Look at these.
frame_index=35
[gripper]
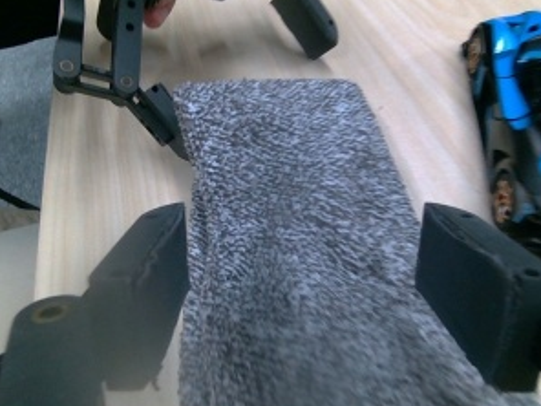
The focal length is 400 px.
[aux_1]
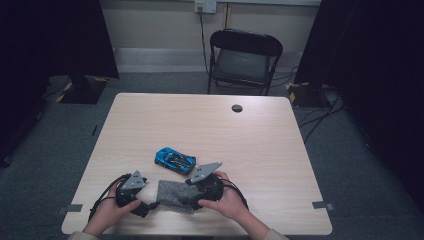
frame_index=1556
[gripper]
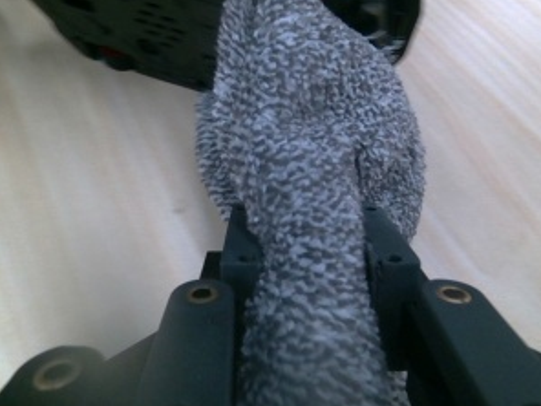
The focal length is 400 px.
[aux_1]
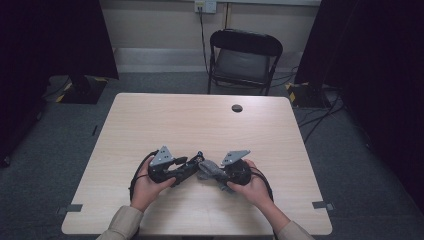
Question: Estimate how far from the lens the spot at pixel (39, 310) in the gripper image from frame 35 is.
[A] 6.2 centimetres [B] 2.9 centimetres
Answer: A

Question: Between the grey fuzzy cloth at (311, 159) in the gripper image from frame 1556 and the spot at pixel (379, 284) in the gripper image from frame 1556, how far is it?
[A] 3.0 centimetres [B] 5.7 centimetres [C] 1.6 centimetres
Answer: A

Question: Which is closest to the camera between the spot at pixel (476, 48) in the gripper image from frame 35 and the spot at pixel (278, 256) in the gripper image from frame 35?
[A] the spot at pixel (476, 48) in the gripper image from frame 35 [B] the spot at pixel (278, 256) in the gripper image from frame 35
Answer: B

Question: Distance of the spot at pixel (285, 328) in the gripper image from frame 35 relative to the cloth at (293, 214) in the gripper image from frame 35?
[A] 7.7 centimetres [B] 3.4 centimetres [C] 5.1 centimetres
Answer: C

